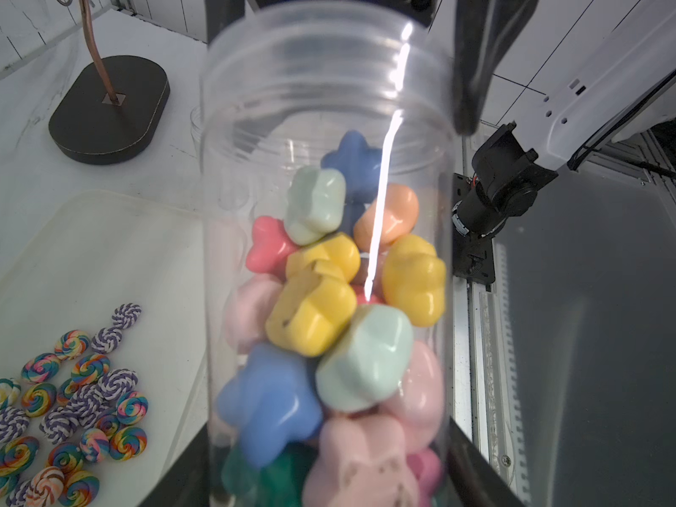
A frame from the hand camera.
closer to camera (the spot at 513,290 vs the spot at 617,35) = The spot at 617,35.
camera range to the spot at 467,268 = 423 millimetres.
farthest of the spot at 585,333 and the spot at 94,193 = The spot at 585,333.
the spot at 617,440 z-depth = 364 millimetres.
